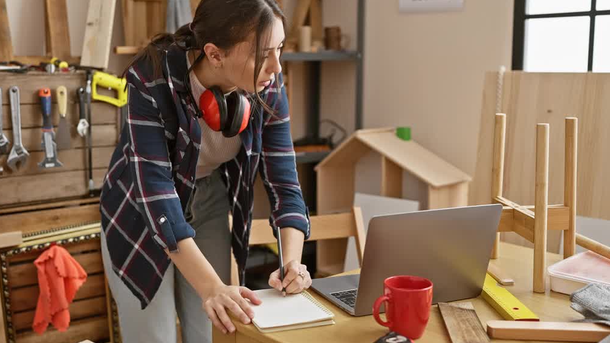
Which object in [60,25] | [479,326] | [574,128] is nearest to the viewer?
[479,326]

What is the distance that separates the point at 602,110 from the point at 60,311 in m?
1.97

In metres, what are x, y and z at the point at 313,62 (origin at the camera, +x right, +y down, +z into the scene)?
(0.05, -0.59, 3.72)

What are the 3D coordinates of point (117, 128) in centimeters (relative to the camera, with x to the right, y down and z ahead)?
(-73, -17, 268)

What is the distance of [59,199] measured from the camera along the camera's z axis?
8.53ft

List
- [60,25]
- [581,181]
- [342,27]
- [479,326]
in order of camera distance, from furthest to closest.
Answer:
[342,27], [60,25], [581,181], [479,326]

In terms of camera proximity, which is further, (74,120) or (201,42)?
(74,120)

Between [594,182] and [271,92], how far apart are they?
1228mm

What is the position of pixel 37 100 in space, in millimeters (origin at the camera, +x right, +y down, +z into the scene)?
(-976, -260, 2480)

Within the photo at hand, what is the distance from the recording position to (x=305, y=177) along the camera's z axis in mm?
3765

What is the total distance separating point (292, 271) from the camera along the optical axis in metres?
1.42

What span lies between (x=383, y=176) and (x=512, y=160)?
72cm

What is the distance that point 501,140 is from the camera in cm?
171

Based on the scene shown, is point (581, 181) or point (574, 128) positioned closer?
point (574, 128)

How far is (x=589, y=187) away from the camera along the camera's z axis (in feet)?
7.46

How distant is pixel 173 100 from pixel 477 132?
73.6 inches

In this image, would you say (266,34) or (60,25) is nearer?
(266,34)

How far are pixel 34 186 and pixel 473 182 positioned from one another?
1594 mm

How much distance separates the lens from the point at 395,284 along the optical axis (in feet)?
4.06

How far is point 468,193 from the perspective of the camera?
2842 millimetres

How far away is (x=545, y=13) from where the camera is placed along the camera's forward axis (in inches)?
112

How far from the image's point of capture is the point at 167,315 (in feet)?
5.34

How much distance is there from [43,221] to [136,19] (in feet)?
3.27
